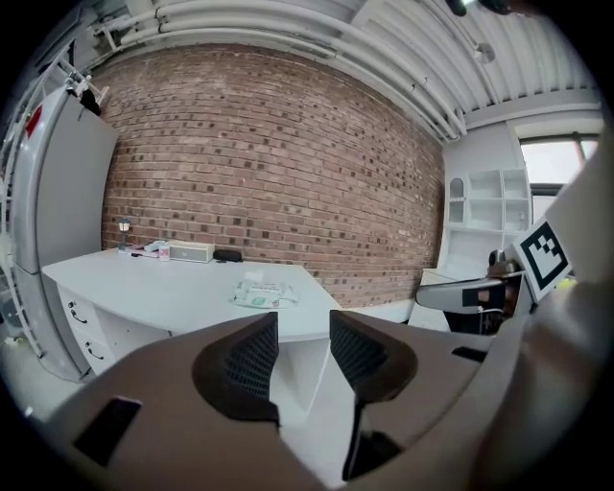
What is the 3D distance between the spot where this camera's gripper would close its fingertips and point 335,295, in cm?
106.3

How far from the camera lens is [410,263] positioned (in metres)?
1.383

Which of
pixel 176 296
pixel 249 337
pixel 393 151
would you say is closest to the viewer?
pixel 249 337

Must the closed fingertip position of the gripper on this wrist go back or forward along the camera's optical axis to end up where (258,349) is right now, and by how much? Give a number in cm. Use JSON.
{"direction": "back", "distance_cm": 3.3}

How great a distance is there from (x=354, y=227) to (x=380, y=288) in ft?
2.190

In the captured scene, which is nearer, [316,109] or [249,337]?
[249,337]

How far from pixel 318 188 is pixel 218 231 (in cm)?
69.0

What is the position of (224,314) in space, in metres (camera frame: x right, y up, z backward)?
(-0.200, -0.174, -0.309)

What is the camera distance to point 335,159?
0.951m

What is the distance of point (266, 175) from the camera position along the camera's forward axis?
0.815 m

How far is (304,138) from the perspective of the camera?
0.858m

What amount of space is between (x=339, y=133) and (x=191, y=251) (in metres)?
1.246

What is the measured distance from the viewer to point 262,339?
82 millimetres

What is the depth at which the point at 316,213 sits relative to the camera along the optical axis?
0.950m

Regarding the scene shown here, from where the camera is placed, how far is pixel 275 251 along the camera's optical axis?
894mm

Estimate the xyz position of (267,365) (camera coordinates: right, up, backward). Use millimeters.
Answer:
(-29, -90, -86)

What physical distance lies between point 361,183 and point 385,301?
3.795 ft

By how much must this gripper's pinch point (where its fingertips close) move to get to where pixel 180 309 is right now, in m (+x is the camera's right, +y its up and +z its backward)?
(-0.316, -0.108, -0.162)

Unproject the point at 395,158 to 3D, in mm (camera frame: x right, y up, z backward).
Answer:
(866, 827, -1158)

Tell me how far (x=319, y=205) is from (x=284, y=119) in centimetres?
65.0

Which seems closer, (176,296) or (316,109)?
(176,296)

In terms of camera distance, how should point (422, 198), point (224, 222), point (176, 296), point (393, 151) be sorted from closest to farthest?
point (176, 296), point (224, 222), point (393, 151), point (422, 198)

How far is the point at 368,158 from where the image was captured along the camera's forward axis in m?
1.050

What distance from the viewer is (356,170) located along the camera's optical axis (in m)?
1.020

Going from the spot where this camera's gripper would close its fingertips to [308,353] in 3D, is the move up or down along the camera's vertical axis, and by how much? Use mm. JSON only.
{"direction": "down", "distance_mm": 234}

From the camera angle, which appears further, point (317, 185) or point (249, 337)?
point (317, 185)

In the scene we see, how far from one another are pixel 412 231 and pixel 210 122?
1954 mm
